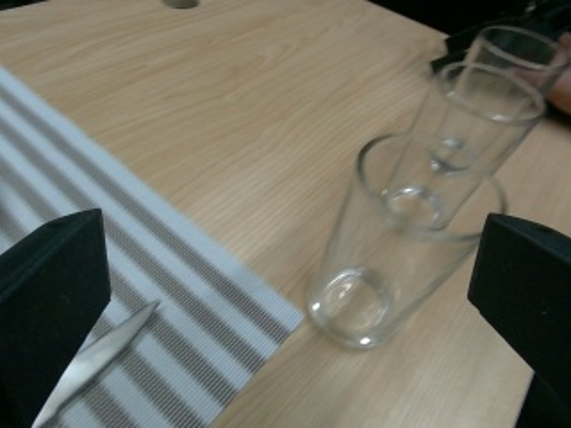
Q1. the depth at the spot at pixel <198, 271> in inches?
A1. 10 in.

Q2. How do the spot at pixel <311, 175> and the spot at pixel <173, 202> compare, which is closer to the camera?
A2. That's the spot at pixel <173, 202>.

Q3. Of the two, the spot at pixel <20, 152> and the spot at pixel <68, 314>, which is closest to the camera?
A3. Looks like the spot at pixel <68, 314>.

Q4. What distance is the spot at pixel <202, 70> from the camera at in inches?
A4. Approximately 16 in.

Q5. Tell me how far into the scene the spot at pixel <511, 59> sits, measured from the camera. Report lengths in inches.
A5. Close to 11 in.

